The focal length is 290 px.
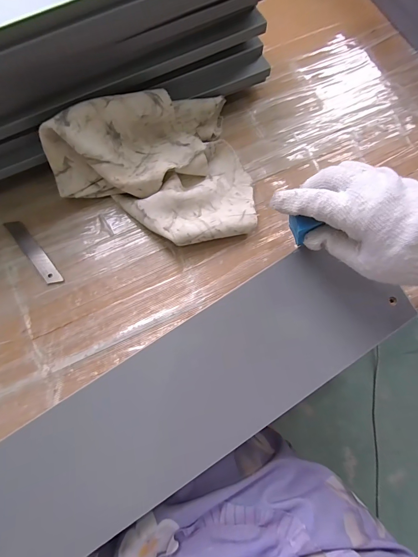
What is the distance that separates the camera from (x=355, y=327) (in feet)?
0.986

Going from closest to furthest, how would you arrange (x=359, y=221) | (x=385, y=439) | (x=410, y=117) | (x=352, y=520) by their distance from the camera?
1. (x=359, y=221)
2. (x=352, y=520)
3. (x=410, y=117)
4. (x=385, y=439)

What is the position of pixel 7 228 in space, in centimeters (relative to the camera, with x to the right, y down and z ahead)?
(-23.8, -5.9, 34.3)

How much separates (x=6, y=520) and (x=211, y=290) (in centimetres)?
29.7

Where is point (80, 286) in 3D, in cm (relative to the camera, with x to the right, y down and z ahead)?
(-14.3, 0.9, 32.4)

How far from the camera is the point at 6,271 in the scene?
327mm

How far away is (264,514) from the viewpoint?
311 millimetres

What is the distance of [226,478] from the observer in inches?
13.19

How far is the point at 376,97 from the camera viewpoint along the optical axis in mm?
393

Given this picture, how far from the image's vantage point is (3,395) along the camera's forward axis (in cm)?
29.7

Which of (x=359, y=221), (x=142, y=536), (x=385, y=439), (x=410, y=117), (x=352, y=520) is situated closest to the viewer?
(x=359, y=221)

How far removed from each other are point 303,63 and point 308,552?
59.6 cm

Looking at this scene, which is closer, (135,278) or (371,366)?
(135,278)

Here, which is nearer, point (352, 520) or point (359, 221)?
point (359, 221)

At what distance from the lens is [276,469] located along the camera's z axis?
341 millimetres

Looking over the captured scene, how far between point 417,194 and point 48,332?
35.4 cm

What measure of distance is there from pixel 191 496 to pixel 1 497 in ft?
0.616

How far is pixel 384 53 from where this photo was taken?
41.9 centimetres

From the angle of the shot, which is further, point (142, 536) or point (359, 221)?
point (142, 536)

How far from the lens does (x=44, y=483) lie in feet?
0.939

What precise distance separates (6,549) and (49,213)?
340 millimetres

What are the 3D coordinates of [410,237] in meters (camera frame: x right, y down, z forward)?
(0.136, -0.028, 0.196)

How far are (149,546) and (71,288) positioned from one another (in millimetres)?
281
